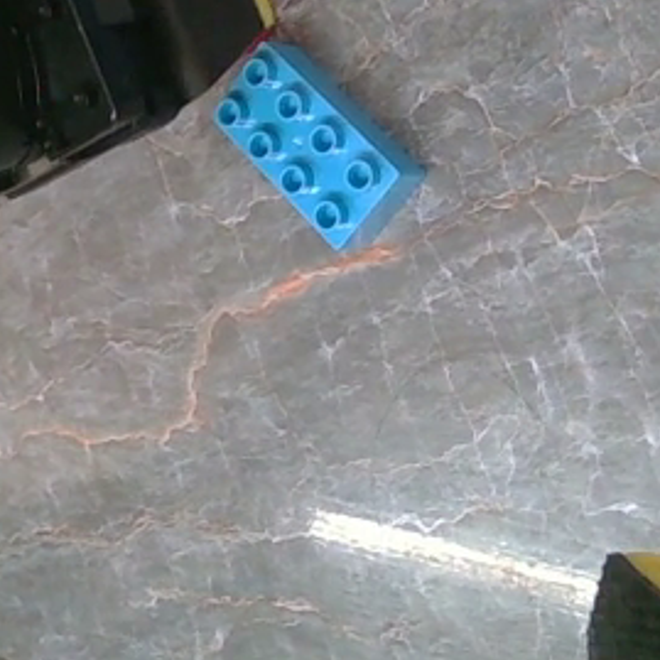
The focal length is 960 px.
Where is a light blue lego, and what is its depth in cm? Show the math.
Position in the image: (332, 163)
Edge pixels: (276, 183), (354, 105)
Size in pixels = √((354 − 276)² + (183 − 105)²) = 110 px
Actual size ≈ 3.3 cm
Distance from the camera = focal length × actual size / size in pixels = 960 × 3.3 / 110 = 28.8 cm
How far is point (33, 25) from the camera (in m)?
0.233
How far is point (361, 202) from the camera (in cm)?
28.4
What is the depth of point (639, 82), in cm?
25.3
